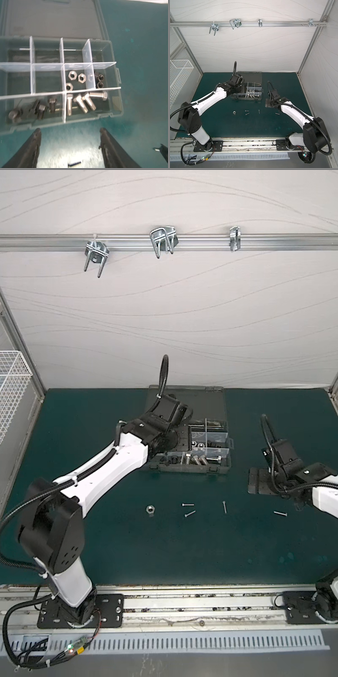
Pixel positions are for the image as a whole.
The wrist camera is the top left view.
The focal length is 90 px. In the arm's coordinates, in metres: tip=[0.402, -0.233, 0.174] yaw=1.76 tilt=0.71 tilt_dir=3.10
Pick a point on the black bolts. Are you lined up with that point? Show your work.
Black bolts: at (41, 112)
Going straight down, the gripper lands at: (57, 116)
Error right in the image ≈ -0.040 m
Error up in the image ≈ 0.012 m
Image right, in the arm's axes = (cos(yaw), sin(yaw)) = (cos(1.76), sin(1.76)) = (-0.188, 0.982)
Image up, in the arm's axes = (-sin(yaw), cos(yaw)) = (-0.982, -0.188)
Move = error right × image right + error up × image up = -0.040 × (-0.188, 0.982) + 0.012 × (-0.982, -0.188) = (-0.004, -0.042) m
New position = tip + move = (0.402, -0.233) + (-0.004, -0.042) = (0.398, -0.275) m
Length of the move = √((-0.004)² + (-0.042)²) = 0.042 m
Lined up (within 0.02 m)? 0.042 ≥ 0.02, so no
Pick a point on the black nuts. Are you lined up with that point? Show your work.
Black nuts: at (100, 79)
Going straight down, the gripper lands at: (57, 116)
Error right in the image ≈ 0.131 m
Error up in the image ≈ 0.099 m
Image right, in the arm's axes = (cos(yaw), sin(yaw)) = (cos(1.76), sin(1.76)) = (-0.188, 0.982)
Image up, in the arm's axes = (-sin(yaw), cos(yaw)) = (-0.982, -0.188)
Move = error right × image right + error up × image up = 0.131 × (-0.188, 0.982) + 0.099 × (-0.982, -0.188) = (-0.122, 0.110) m
New position = tip + move = (0.402, -0.233) + (-0.122, 0.110) = (0.280, -0.123) m
Length of the move = √((-0.122)² + 0.110²) = 0.164 m
Lined up (within 0.02 m)? 0.164 ≥ 0.02, so no
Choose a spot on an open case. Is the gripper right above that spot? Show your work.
Open case: at (27, 127)
Going straight down, the gripper lands at: (57, 116)
Error right in the image ≈ -0.064 m
Error up in the image ≈ -0.015 m
Image right, in the arm's axes = (cos(yaw), sin(yaw)) = (cos(1.76), sin(1.76)) = (-0.188, 0.982)
Image up, in the arm's axes = (-sin(yaw), cos(yaw)) = (-0.982, -0.188)
Move = error right × image right + error up × image up = -0.064 × (-0.188, 0.982) + (-0.015) × (-0.982, -0.188) = (0.027, -0.060) m
New position = tip + move = (0.402, -0.233) + (0.027, -0.060) = (0.429, -0.293) m
Length of the move = √(0.027² + (-0.060)²) = 0.066 m
Lined up (within 0.02 m)? 0.066 ≥ 0.02, so no
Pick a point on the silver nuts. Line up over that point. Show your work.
Silver nuts: at (72, 75)
Going straight down, the gripper lands at: (57, 116)
Error right in the image ≈ 0.042 m
Error up in the image ≈ 0.105 m
Image right, in the arm's axes = (cos(yaw), sin(yaw)) = (cos(1.76), sin(1.76)) = (-0.188, 0.982)
Image up, in the arm's axes = (-sin(yaw), cos(yaw)) = (-0.982, -0.188)
Move = error right × image right + error up × image up = 0.042 × (-0.188, 0.982) + 0.105 × (-0.982, -0.188) = (-0.111, 0.022) m
New position = tip + move = (0.402, -0.233) + (-0.111, 0.022) = (0.291, -0.211) m
Length of the move = √((-0.111)² + 0.022²) = 0.113 m
Lined up to begin with (within 0.02 m)? 0.113 ≥ 0.02, so no
